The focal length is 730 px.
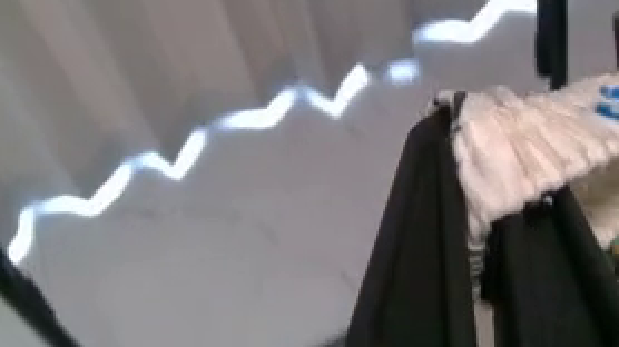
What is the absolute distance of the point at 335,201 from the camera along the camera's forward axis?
1.50 metres

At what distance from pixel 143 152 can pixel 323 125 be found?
39.1 centimetres

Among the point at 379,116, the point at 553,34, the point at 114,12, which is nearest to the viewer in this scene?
the point at 553,34

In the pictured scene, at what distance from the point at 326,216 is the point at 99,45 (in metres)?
0.53

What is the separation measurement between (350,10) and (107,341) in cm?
80.4

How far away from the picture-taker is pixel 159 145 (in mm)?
1598

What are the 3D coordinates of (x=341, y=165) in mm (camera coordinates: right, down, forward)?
(75, -16, 1561)

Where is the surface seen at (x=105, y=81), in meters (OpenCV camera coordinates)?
(-0.375, -0.174, 1.418)

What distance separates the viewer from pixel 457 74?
5.452 ft

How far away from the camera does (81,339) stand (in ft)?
4.61

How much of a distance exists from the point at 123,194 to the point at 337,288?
0.55 m

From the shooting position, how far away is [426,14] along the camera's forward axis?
1.64 metres

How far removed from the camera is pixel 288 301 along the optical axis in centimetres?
136.2

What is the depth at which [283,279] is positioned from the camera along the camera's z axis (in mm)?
1400

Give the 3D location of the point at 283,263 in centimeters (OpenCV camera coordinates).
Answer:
(-4.3, 17.4, 142.4)

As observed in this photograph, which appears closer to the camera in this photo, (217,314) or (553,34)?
(553,34)

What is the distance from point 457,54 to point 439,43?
5.4 cm

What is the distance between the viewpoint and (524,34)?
5.608ft

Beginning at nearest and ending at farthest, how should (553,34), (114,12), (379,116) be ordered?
(553,34) → (114,12) → (379,116)

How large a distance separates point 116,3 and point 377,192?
609 millimetres

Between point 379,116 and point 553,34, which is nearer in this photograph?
point 553,34

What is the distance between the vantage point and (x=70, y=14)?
4.232 ft

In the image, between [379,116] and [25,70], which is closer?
[25,70]
